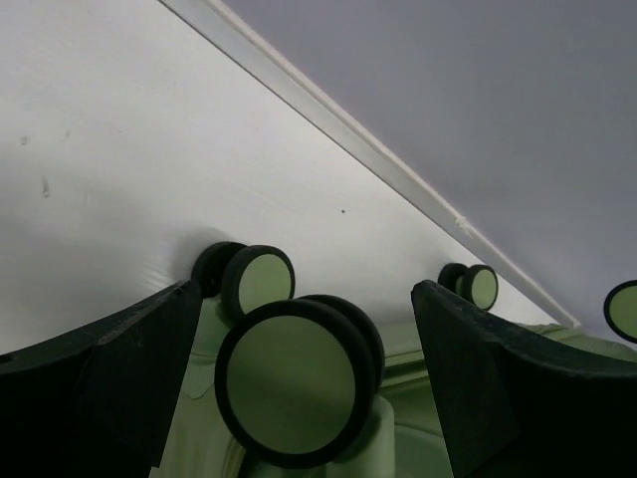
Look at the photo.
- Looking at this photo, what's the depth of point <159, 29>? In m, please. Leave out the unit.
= 0.249
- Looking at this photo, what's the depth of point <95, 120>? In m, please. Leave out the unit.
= 0.227
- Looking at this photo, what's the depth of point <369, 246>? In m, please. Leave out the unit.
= 0.385
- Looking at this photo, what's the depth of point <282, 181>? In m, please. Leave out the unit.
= 0.315
